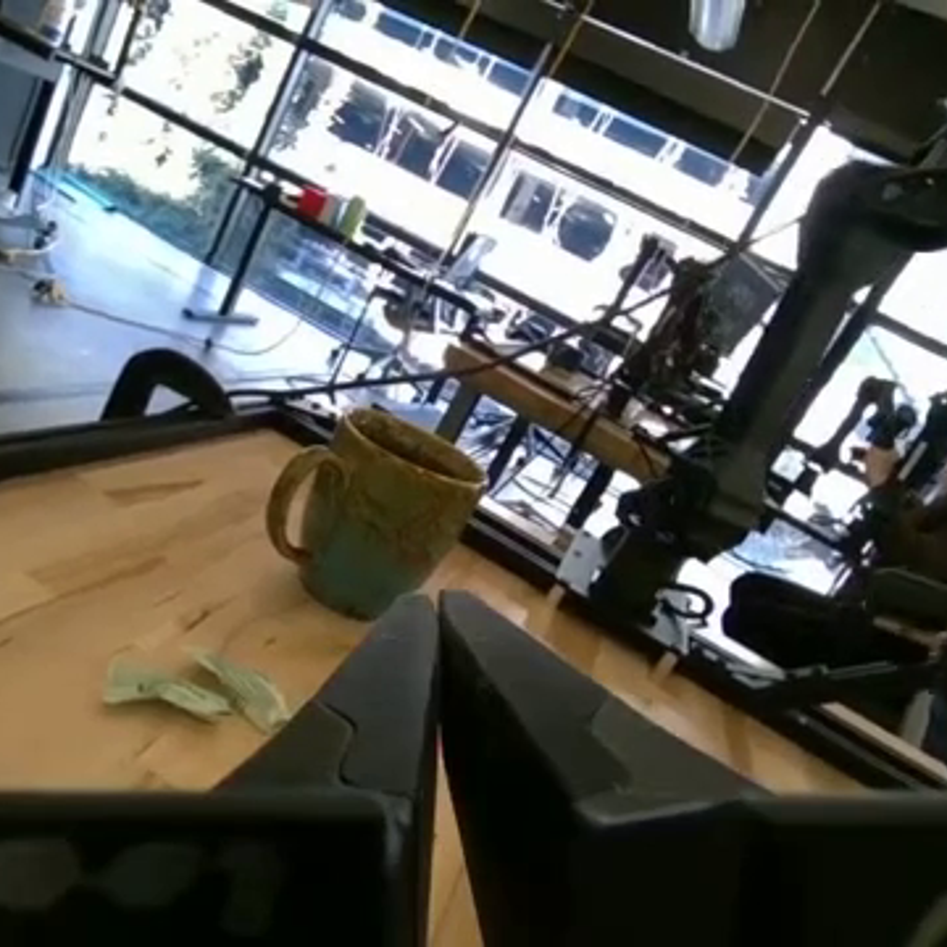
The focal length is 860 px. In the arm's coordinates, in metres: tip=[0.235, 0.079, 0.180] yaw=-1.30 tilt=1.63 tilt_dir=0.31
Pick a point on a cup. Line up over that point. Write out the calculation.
Cup: at (398, 485)
Where the gripper would land: below the image
Gap right in the image ≈ 0.045 m
Gap up in the image ≈ 0.379 m
Image right, in the arm's axes = (cos(yaw), sin(yaw)) = (cos(-1.30), sin(-1.30)) = (0.267, -0.964)
Image up, in the arm's axes = (-sin(yaw), cos(yaw)) = (0.964, 0.267)
Move = gap right × image right + gap up × image up = 0.045 × (0.267, -0.964) + 0.379 × (0.964, 0.267) = (0.377, 0.058) m
Target = tip + move = (0.235, 0.079) + (0.377, 0.058) = (0.612, 0.137) m
Length of the move = √(0.377² + 0.058²) = 0.381 m
Already lined up (within 0.02 m)? 0.381 ≥ 0.02, so no
